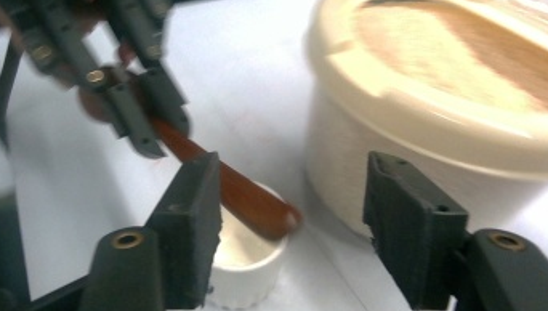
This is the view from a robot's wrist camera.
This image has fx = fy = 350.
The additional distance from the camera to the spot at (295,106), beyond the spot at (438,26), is 13.1 cm.
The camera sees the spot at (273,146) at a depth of 34.7 cm.
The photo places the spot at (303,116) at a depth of 38.3 cm.
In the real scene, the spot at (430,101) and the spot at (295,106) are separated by 23.3 cm, point to point.
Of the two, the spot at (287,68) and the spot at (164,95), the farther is the spot at (287,68).
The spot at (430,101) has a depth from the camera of 16.8 cm.
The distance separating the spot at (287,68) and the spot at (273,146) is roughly 14.0 cm.
